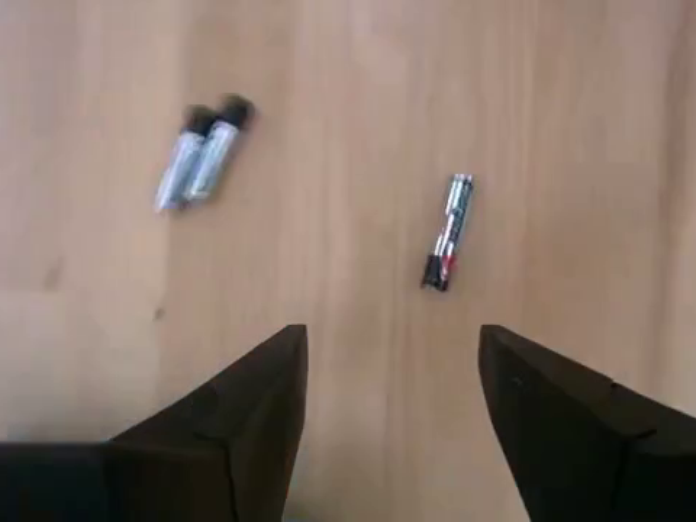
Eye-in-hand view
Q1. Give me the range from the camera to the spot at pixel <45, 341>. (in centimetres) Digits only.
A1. 20.3

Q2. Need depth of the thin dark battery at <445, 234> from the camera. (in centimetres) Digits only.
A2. 17.3

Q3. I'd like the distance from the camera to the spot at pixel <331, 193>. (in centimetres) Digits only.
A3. 18.6

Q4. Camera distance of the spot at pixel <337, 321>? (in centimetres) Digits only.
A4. 18.4

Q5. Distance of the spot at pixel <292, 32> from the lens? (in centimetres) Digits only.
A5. 19.1

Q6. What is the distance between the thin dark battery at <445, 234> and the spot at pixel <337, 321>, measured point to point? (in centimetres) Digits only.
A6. 5.4

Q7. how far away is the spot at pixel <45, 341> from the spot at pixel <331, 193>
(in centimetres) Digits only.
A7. 13.9

